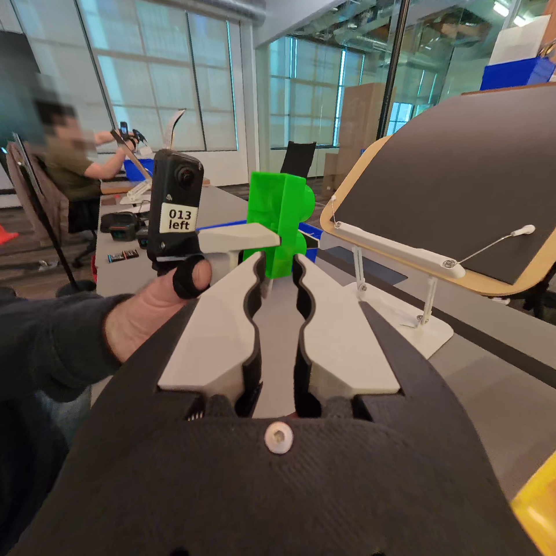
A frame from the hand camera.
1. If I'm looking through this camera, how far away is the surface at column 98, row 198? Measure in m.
Roughly 1.92 metres
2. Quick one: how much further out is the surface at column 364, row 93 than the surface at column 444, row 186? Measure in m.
Roughly 2.93 metres
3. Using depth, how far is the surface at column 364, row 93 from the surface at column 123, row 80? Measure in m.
Roughly 3.78 metres
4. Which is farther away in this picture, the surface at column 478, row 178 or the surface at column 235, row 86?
The surface at column 235, row 86
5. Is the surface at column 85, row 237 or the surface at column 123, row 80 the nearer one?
The surface at column 85, row 237
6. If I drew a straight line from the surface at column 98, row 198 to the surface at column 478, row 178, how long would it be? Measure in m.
Roughly 2.42 metres
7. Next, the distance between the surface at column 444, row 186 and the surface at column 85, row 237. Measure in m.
Roughly 3.41 metres
